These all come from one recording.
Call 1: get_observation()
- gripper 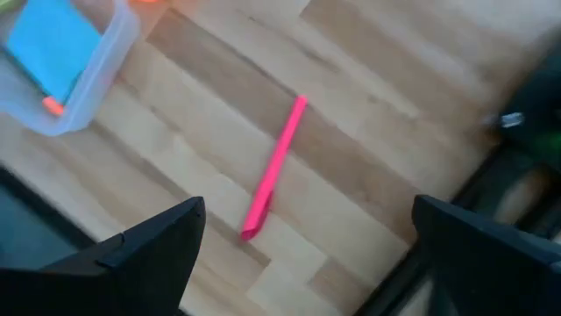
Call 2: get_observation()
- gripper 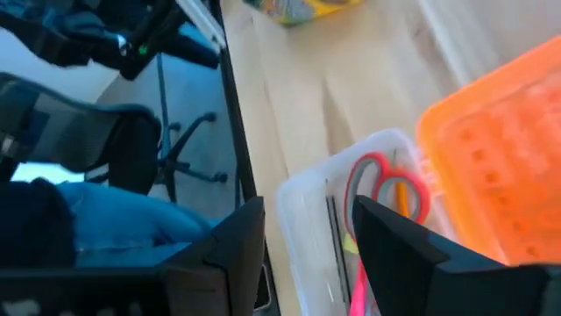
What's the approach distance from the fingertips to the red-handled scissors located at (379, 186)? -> The red-handled scissors located at (379, 186) is 4.9 inches ahead.
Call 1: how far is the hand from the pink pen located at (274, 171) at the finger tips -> That's about 5.8 inches.
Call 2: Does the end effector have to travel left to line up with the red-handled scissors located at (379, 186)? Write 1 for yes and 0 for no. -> 0
